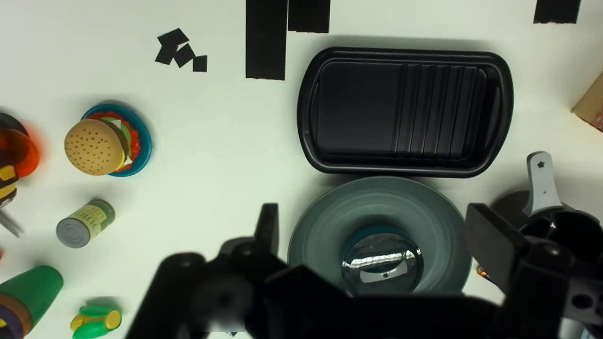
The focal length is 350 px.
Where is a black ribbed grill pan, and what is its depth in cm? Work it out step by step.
Position in the image: (405, 113)
Opposite edges: (297, 108), (511, 116)
Span in the image = √((511 - 297)² + (116 - 108)²) = 214 px
Physical span ≈ 25.7 cm
Depth = focal length · physical span / span in the image = 350 · 25.7 / 214 = 42.0 cm
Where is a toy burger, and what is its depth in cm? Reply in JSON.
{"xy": [96, 146], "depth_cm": 40.7}
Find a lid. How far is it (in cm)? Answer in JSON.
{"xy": [381, 252], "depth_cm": 46.5}
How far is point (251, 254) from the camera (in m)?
0.113
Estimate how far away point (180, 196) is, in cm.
49.2
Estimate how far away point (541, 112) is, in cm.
44.3
